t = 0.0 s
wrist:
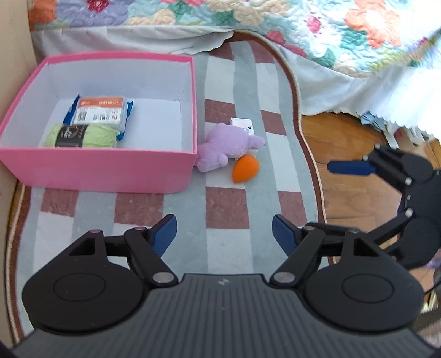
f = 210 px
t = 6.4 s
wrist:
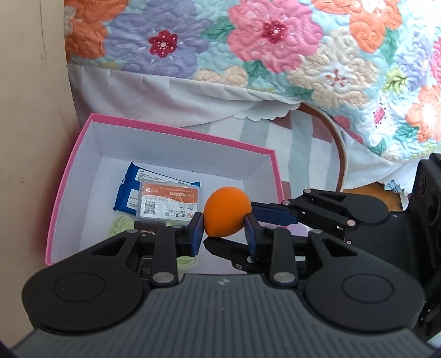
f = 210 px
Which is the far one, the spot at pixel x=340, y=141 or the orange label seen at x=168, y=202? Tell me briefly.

My answer is the spot at pixel x=340, y=141.

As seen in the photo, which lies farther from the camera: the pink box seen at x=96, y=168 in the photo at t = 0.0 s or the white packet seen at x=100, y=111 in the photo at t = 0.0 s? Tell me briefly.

My answer is the white packet.

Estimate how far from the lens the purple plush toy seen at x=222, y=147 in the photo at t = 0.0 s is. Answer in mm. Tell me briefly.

Roughly 321 mm.

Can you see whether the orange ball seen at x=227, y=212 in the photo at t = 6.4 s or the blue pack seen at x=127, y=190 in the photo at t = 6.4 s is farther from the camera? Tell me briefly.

It's the blue pack.

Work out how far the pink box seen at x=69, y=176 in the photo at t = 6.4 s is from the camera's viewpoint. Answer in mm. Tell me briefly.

Its depth is about 195 mm.

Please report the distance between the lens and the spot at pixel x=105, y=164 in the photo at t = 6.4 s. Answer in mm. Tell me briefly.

316 mm, roughly.

